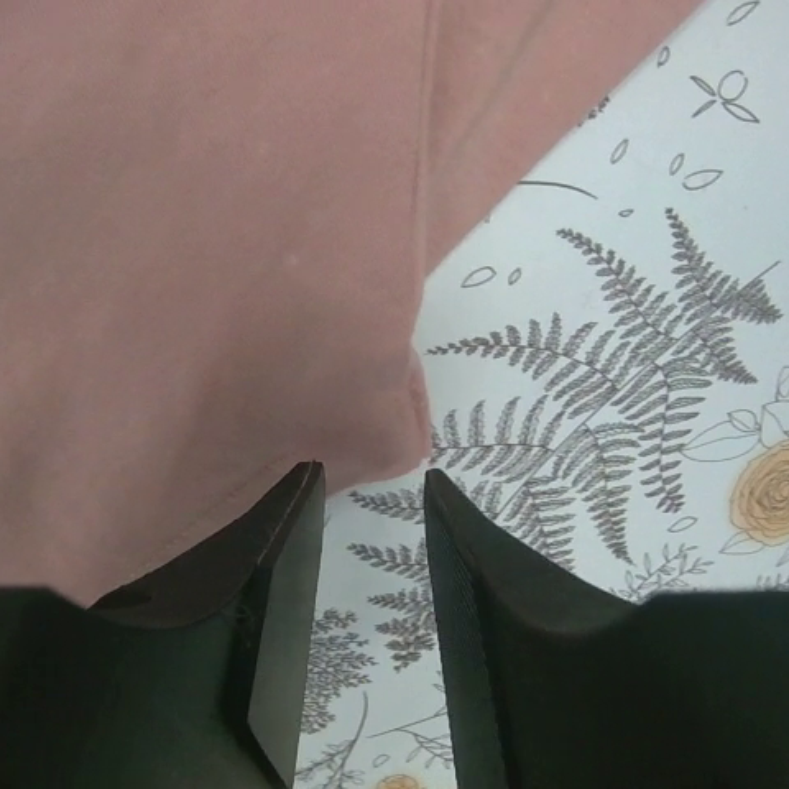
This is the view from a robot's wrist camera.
Input: If the floral cloth at pixel (668, 341) is the target, which direction of camera turn would worsen the aim, right or left?
Output: Left.
Input: Between saying the floral cloth at pixel (668, 341) is on the photo's right and saying it is on the photo's left, which is the mistake, the second or the first?
Output: The second.
